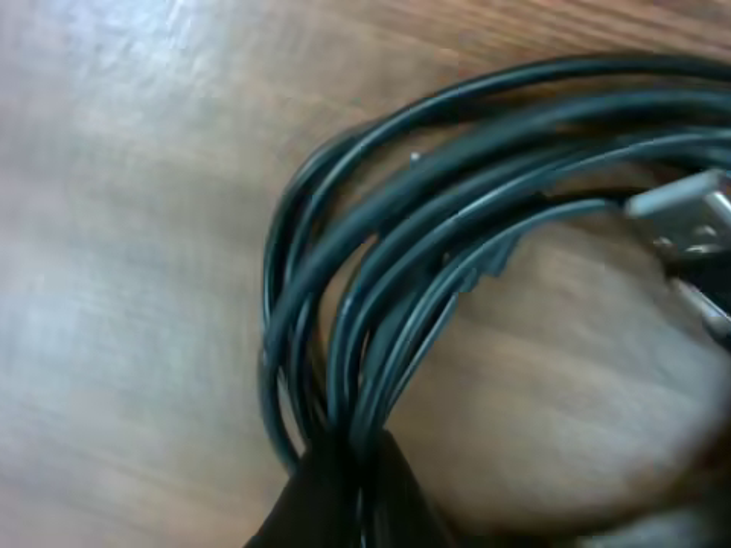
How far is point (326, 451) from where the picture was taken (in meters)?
0.08

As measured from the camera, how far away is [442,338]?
103 mm

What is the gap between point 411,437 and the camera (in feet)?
0.36

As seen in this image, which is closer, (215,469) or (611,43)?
(611,43)

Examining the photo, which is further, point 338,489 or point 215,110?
point 215,110

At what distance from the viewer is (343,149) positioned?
3.64 inches

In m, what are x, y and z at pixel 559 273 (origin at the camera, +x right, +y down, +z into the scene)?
(0.038, 0.000, 0.097)

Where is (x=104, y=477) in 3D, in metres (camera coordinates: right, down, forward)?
(-0.066, 0.051, 0.123)

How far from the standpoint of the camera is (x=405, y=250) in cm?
8.7

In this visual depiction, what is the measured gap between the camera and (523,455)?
108 mm

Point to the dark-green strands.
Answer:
[376, 306]

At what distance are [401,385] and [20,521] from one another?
11.4 cm

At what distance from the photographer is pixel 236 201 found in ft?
0.33

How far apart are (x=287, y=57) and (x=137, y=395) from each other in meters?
0.08

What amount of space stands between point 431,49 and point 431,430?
0.254 ft

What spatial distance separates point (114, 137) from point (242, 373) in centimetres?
5.7

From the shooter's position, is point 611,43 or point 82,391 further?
point 82,391

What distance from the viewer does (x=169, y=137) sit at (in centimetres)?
9.8
